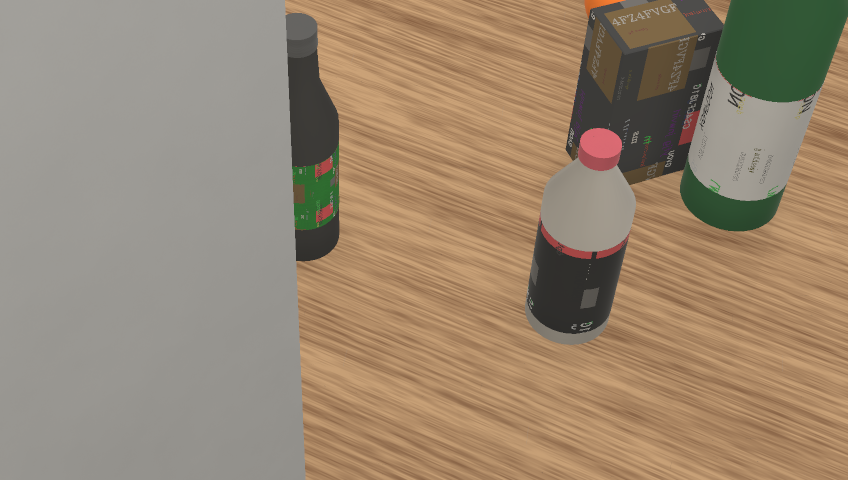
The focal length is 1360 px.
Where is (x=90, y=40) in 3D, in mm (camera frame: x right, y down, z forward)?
(-130, -78, 531)

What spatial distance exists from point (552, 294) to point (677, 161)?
0.23 metres

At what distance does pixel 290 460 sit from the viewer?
890mm

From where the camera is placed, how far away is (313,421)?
103.6cm

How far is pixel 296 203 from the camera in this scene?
1082 mm

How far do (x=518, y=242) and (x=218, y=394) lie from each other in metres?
0.45

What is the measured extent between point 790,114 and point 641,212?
0.17 m

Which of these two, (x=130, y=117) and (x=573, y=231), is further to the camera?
(x=573, y=231)

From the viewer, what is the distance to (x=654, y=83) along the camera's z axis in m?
1.12

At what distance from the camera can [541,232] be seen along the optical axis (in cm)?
102.6

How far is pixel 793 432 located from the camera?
3.440 feet

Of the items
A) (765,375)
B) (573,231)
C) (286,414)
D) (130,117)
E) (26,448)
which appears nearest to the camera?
(130,117)

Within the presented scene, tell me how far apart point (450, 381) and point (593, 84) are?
0.28 m

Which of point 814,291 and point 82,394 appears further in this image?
point 814,291

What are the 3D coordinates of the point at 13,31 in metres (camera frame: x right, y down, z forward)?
(-0.151, -0.077, 0.498)

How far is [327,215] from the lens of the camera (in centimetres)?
110.7

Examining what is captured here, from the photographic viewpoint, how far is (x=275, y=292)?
2.459ft
